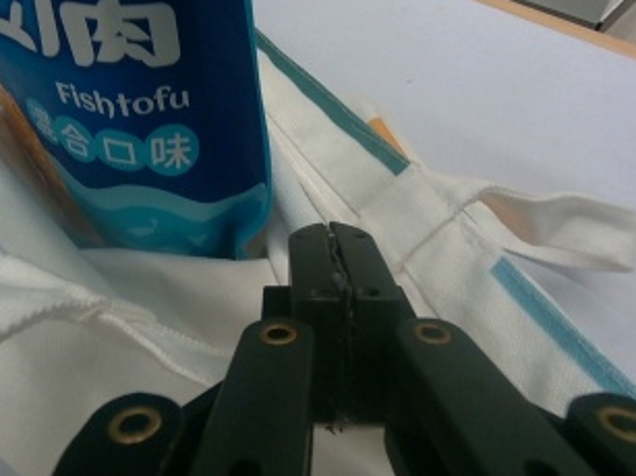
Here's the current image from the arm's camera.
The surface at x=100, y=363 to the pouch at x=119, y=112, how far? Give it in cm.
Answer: A straight line from the surface at x=100, y=363 to the pouch at x=119, y=112 would be 9.4 cm long.
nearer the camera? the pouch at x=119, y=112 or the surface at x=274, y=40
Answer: From the camera's viewpoint, the closer of the pouch at x=119, y=112 and the surface at x=274, y=40 is the pouch at x=119, y=112.
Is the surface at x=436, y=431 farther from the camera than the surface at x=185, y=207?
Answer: no
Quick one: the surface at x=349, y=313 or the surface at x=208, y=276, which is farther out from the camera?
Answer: Of the pair the surface at x=208, y=276 and the surface at x=349, y=313, the one farther out is the surface at x=208, y=276.
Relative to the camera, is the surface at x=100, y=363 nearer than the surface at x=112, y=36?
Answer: no
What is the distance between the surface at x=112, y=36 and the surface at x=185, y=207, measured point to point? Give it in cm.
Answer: The distance from the surface at x=112, y=36 to the surface at x=185, y=207 is 6.0 cm.
